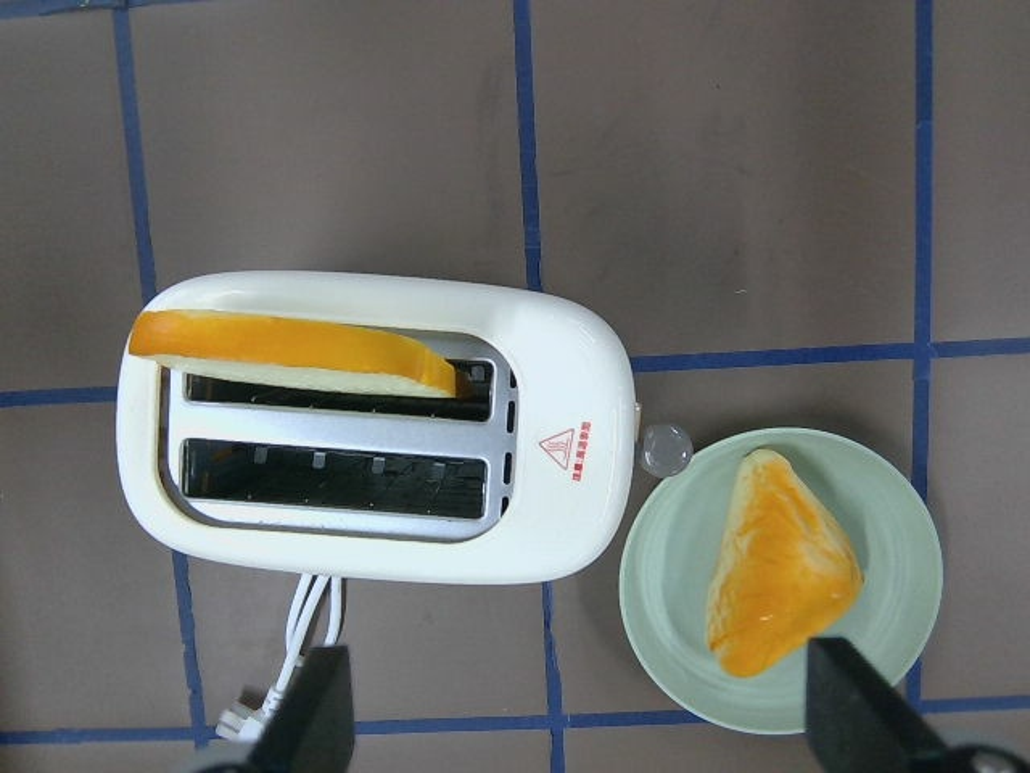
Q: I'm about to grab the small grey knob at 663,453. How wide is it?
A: Probably around 0.9 inches.
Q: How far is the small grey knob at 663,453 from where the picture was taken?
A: 12.7 inches from the camera.
